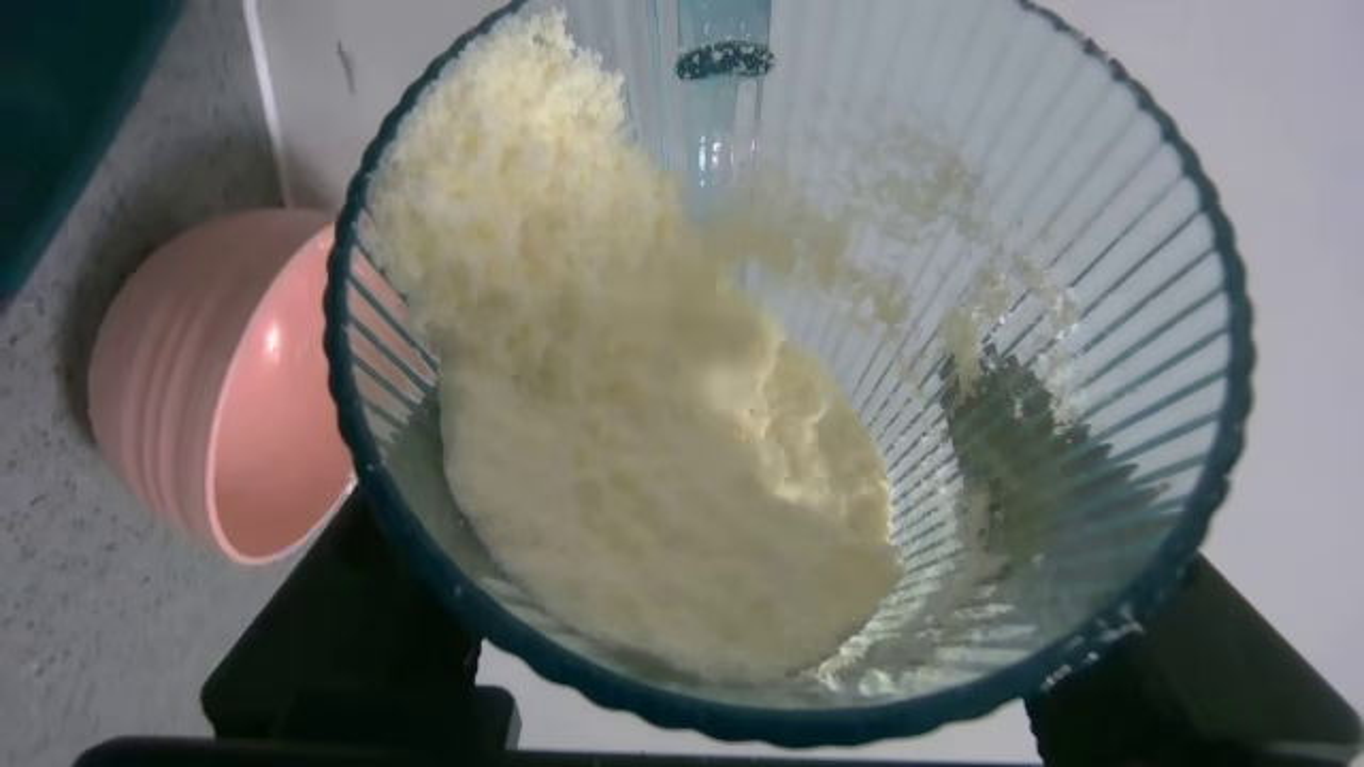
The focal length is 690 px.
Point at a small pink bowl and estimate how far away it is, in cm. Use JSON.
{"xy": [209, 397], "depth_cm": 21.5}
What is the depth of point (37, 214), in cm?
13.2
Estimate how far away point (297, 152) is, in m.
0.318
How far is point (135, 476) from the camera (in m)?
0.233
